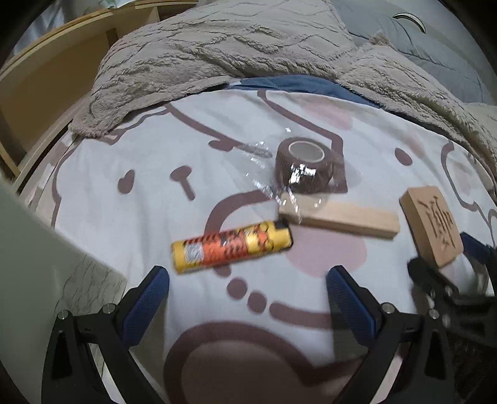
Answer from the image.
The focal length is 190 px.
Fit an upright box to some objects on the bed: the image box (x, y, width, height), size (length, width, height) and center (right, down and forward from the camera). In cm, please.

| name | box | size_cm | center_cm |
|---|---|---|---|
| brown tape roll | [275, 137, 58, 57] | [4.7, 4.4, 2.2] | [4.3, -2.8, 14.6] |

